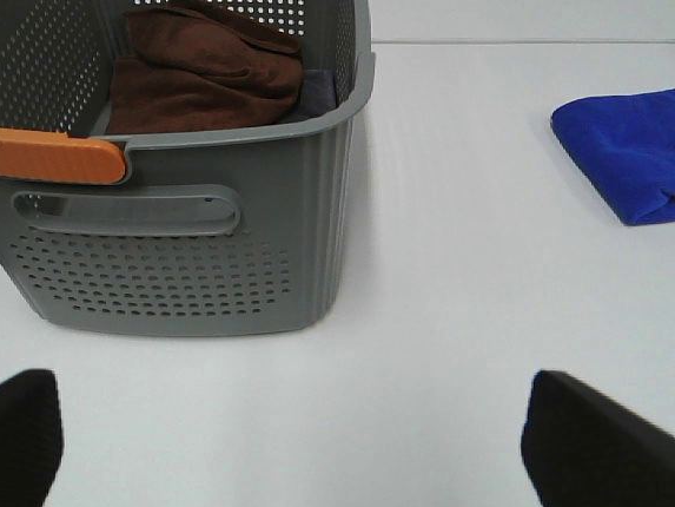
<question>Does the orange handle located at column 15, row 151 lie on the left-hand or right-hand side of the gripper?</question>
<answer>I'm going with left.</answer>
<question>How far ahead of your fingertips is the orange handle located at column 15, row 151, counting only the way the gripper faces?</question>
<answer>Around 0.21 m forward.</answer>
